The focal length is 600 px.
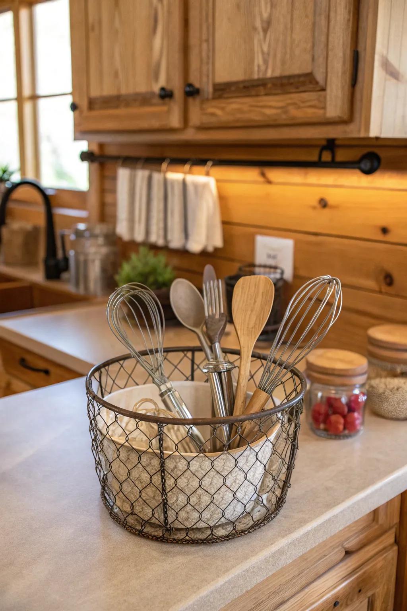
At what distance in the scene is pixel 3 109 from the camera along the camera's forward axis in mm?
3256

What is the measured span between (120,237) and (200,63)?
0.91 m

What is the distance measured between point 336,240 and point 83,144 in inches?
59.3

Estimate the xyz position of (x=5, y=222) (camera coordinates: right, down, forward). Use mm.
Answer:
(-809, -341, 2465)

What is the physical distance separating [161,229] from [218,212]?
211 millimetres

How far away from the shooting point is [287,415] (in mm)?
778

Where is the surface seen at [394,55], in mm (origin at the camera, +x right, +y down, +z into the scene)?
(343, -448, 1081)

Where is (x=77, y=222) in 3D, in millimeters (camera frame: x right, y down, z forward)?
(-526, -348, 2520)

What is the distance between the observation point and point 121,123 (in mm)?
1592

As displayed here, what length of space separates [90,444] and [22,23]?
8.00ft

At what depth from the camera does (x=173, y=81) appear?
1.42m

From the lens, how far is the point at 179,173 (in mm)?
1877

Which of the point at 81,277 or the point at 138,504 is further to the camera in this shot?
the point at 81,277

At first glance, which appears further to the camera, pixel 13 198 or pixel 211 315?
pixel 13 198

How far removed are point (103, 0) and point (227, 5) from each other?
455 millimetres

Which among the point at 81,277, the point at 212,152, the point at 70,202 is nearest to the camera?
the point at 212,152

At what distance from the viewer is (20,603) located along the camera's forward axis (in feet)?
2.02

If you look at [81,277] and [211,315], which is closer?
[211,315]

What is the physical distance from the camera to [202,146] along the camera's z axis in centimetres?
179

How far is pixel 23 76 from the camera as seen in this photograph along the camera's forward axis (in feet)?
9.29

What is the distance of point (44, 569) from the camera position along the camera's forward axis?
26.3 inches

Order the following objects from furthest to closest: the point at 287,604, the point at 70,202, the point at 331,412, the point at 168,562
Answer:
1. the point at 70,202
2. the point at 331,412
3. the point at 287,604
4. the point at 168,562

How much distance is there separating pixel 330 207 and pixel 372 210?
123 millimetres
